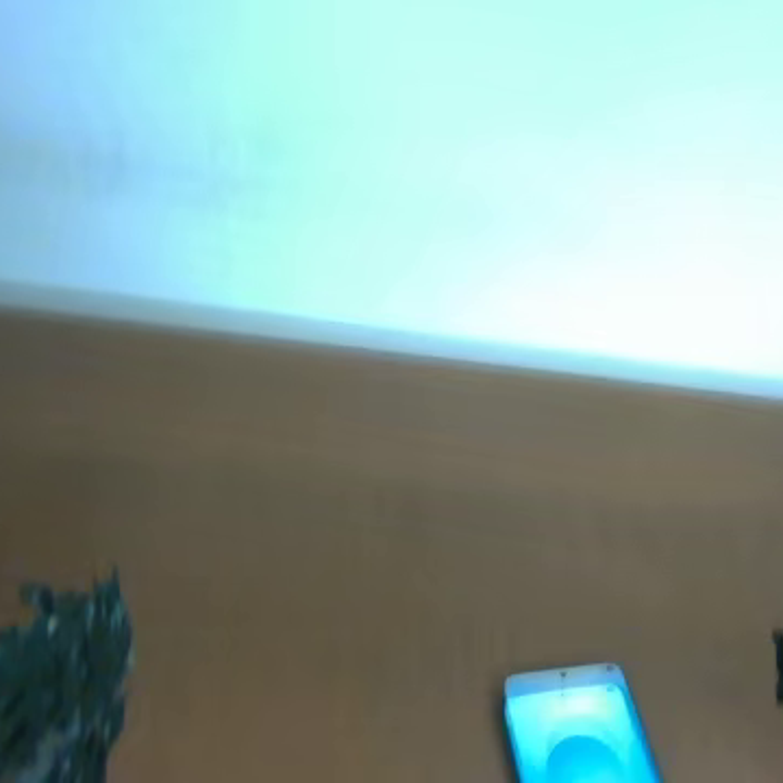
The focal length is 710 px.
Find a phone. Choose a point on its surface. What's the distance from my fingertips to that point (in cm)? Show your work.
Where the fingertips would meet: pixel (461, 642), depth: about 9.5 cm
Phone: pixel (577, 731), depth: about 37.8 cm
Forward = object depth - fingertip depth = 37.8 - 9.5 = 28.3 cm
Right of the fingertips: about 5.9 cm
Down from the fingertips: about 14.8 cm
Distance = sqrt(forward^2 + right^2 + down^2) = sqrt(28.3^2 + 5.9^2 + 14.8^2) = 32.5 cm
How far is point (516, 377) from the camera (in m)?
0.600
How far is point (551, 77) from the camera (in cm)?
46.7
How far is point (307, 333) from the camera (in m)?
0.592
